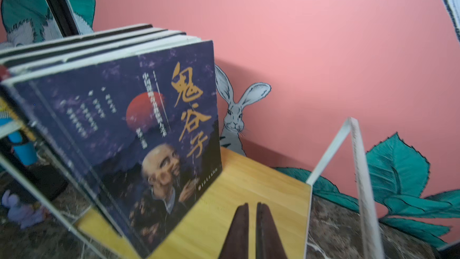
Along the gripper frame's vertical axis, how far is the book at x=122, y=108 from where the gripper points? up: 1.8 cm
How far is the book at x=122, y=108 beyond where the jaws currently end, along the gripper axis? around 8.3 cm
do i go right to grab the book at x=122, y=108? Return a boolean. false
